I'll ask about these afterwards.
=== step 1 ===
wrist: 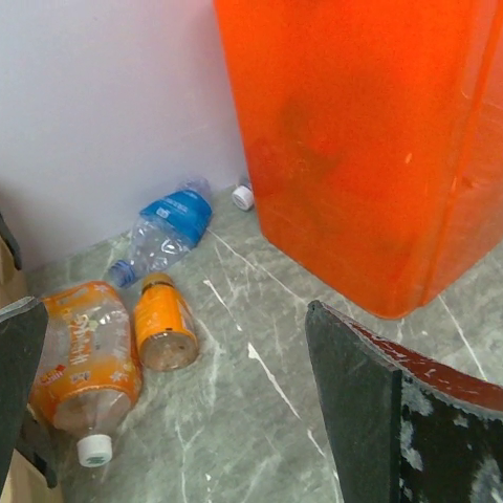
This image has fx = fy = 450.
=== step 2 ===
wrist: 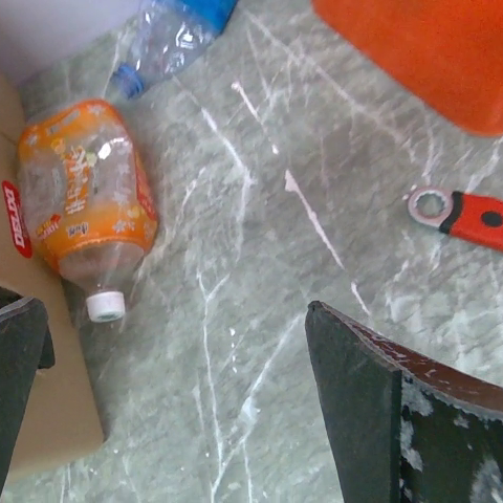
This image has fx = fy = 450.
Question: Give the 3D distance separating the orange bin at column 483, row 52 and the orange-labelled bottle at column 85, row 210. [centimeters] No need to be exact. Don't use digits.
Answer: thirty centimetres

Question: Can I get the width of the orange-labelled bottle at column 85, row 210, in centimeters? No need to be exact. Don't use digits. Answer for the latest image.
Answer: eleven centimetres

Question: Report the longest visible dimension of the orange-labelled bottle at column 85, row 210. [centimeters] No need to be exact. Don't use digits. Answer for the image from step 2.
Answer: nineteen centimetres

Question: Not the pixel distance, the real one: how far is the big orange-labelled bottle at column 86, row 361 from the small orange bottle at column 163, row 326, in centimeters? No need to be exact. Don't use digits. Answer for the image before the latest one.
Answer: eight centimetres

